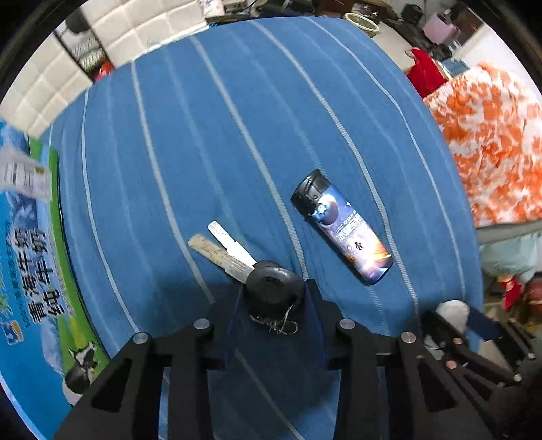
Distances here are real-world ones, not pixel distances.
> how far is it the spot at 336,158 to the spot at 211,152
0.088 meters
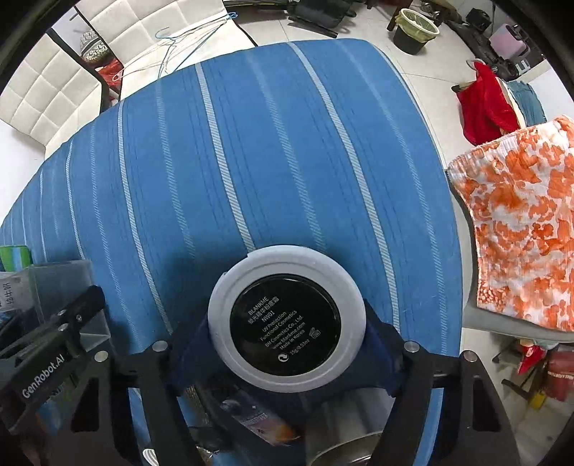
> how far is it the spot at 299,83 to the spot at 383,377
0.147 meters
